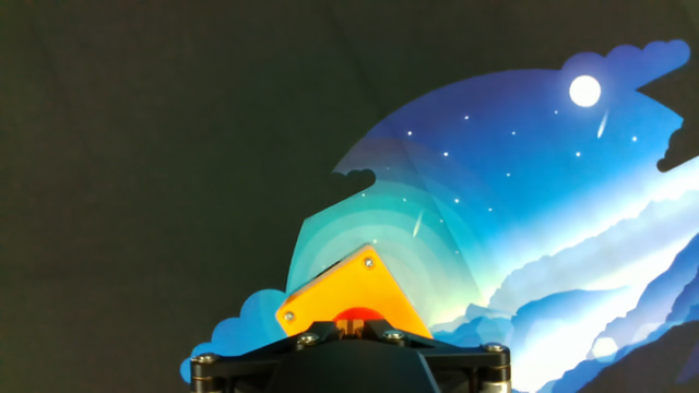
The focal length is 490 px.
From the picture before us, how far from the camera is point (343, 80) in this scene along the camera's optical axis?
1.144ft

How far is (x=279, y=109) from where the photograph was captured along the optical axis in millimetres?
349

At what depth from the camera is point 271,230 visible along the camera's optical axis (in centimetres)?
35.0

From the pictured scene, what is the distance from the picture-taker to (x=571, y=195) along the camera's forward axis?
13.72 inches

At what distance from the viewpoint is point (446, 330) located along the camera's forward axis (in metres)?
0.350

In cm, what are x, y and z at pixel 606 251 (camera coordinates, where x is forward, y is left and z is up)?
(34.9, -17.8, -3.4)

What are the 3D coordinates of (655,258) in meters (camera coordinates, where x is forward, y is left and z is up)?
(0.350, -0.214, -0.039)

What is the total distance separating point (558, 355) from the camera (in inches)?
13.83

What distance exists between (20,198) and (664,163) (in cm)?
45.6

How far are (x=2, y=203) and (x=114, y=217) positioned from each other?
80 mm

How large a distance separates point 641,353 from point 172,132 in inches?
14.49

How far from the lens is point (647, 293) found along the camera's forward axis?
0.350 meters

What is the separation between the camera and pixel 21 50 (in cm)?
35.0

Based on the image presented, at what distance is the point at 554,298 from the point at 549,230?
4.8 centimetres

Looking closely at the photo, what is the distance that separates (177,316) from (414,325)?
6.76 inches

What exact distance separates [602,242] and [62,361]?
0.391m

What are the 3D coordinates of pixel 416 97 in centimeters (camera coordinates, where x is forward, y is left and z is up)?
(34.8, -4.5, 7.5)

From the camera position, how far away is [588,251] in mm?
349
